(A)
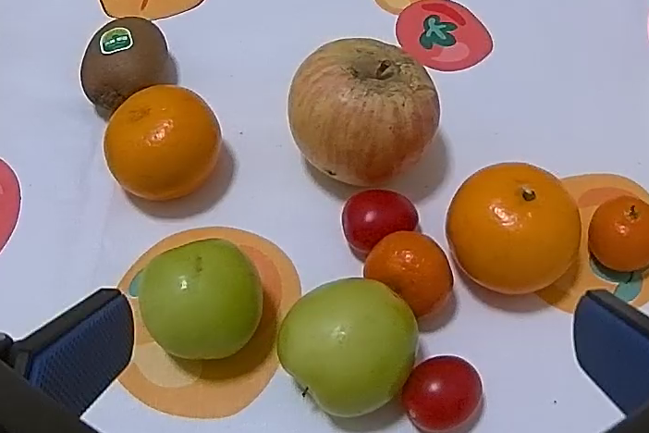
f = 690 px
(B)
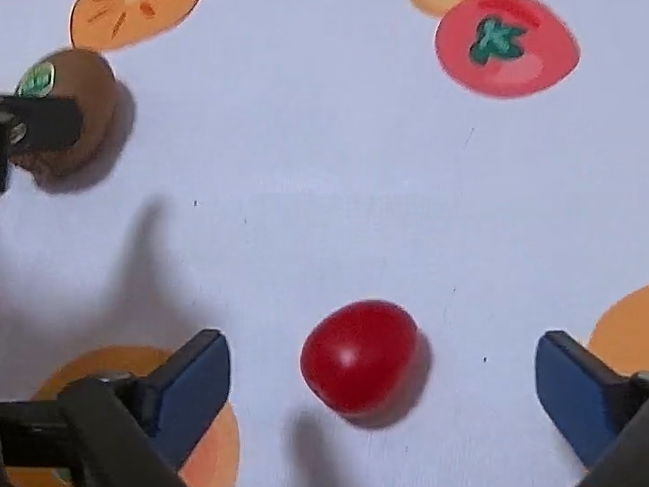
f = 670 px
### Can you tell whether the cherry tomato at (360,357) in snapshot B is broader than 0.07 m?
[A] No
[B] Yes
[A]

